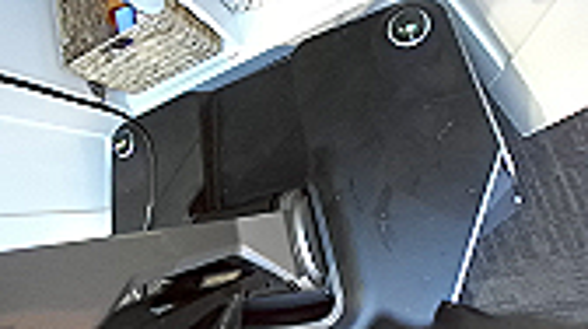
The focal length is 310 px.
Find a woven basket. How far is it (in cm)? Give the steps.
Location: (131, 61)
Opposite edges: (61, 47), (218, 47)
Span in the image = 218 - 61 = 157 px
Physical span: about 38.0 cm
Depth = focal length * physical span / span in the image = 310 * 38.0 / 157 = 75.0 cm
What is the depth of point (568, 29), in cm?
31.2
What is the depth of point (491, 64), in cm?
48.7
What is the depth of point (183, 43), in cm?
69.0
